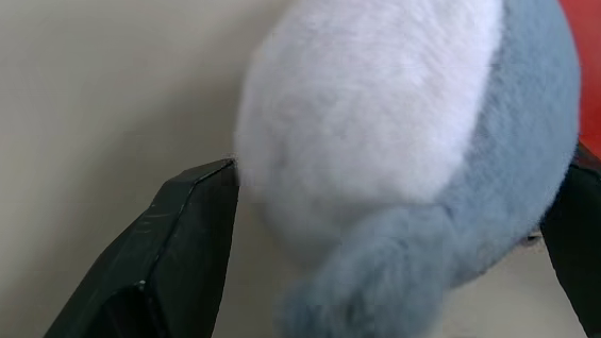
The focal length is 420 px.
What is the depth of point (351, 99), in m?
0.07
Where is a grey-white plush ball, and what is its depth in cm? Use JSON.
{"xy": [410, 119], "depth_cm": 6.7}
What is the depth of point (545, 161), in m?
0.07
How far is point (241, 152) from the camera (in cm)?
8.0
